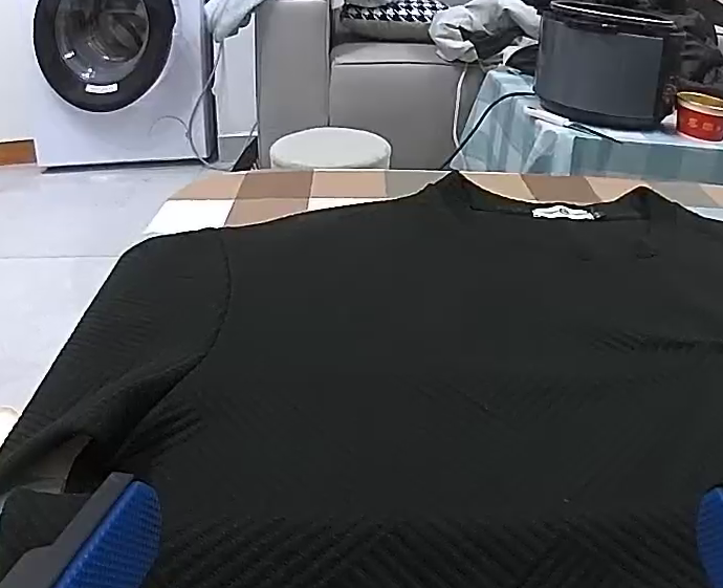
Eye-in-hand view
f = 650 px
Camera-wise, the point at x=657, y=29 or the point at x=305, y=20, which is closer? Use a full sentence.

Between the point at x=305, y=20 and the point at x=657, y=29, the nearer to the camera turns out to be the point at x=657, y=29.

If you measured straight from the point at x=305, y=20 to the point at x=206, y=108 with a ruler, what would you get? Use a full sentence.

distance from the point at x=305, y=20 to the point at x=206, y=108 is roughly 1.8 feet

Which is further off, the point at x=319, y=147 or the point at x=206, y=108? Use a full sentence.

Measured from the camera, the farther of the point at x=319, y=147 and the point at x=206, y=108 is the point at x=206, y=108.

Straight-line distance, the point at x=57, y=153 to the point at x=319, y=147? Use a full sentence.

The distance of the point at x=57, y=153 from the point at x=319, y=147 is about 3.8 feet.

